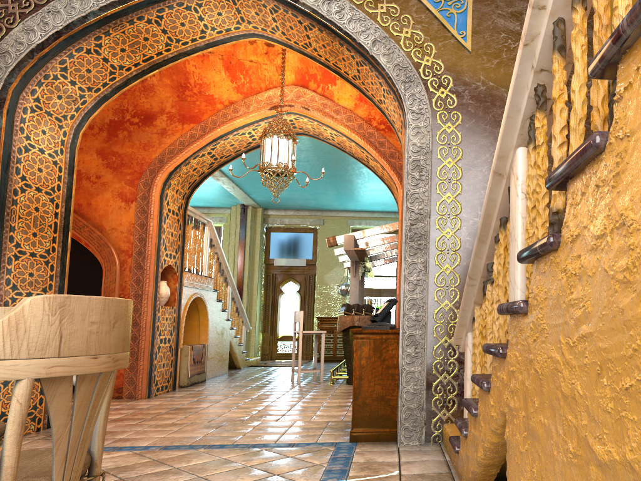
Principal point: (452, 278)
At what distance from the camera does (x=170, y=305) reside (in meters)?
8.66

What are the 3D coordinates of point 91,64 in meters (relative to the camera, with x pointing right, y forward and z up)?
(-3.63, 5.35, 2.15)

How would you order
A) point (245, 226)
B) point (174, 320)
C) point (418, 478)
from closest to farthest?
point (418, 478)
point (174, 320)
point (245, 226)

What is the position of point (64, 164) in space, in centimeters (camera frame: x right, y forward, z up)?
(-410, 566, 121)

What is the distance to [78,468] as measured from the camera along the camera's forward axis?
158cm

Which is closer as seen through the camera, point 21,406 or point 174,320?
point 21,406

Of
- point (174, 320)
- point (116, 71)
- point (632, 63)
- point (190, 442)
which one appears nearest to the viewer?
point (632, 63)

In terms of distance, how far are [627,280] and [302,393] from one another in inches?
312

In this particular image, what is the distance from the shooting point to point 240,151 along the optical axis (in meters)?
9.01

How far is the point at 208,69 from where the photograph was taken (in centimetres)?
787

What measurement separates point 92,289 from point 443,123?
6694 millimetres

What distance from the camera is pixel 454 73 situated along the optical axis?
524cm

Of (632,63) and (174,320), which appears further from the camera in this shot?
(174,320)

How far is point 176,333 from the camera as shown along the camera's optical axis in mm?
8750

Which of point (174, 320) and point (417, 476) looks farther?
point (174, 320)

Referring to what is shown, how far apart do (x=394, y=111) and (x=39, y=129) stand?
3486 millimetres

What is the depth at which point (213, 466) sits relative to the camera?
409 cm

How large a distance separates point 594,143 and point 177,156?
8.10 meters

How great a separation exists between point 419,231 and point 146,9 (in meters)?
3.42

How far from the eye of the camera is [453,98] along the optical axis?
5.21 metres

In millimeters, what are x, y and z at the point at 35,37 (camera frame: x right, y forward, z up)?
(-3723, 4749, 2150)

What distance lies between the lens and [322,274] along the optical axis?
15747 mm

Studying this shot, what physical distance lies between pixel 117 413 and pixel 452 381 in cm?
438
